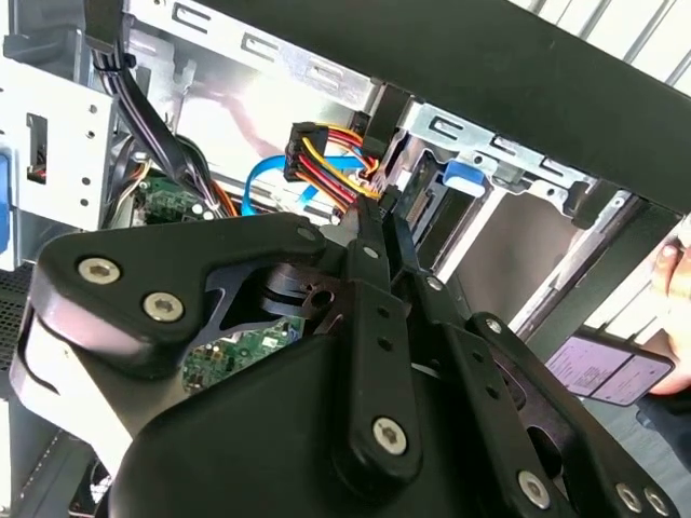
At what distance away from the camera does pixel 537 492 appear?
0.067 m

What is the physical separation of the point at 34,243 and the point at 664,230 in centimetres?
27.9

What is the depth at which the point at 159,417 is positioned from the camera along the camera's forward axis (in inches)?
2.45

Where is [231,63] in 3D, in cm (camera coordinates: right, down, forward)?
(-7.8, -13.4, 29.6)

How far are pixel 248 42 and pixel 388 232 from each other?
0.079 meters

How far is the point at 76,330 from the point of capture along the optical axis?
69 mm

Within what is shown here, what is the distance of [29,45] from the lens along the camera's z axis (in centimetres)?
15.1

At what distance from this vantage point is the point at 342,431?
0.066 meters

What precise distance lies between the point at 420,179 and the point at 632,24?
0.229 metres

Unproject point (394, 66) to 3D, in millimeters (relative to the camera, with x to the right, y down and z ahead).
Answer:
(16, -61, 137)

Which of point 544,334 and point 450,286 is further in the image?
point 450,286

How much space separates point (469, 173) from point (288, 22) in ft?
0.290

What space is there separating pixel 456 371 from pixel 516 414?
0.047 ft

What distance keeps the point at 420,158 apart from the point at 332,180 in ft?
0.130

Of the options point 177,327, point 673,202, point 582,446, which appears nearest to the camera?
point 177,327

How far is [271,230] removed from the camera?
4.32 inches

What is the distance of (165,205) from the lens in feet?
1.106

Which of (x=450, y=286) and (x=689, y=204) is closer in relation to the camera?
(x=689, y=204)

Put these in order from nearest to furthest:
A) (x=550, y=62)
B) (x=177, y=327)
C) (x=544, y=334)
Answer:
(x=177, y=327) < (x=550, y=62) < (x=544, y=334)

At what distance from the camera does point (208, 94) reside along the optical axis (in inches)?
12.11

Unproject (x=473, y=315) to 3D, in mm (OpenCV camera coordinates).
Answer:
(37, 17, 123)

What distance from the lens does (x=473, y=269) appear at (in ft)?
1.001

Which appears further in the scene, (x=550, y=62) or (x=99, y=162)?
(x=99, y=162)
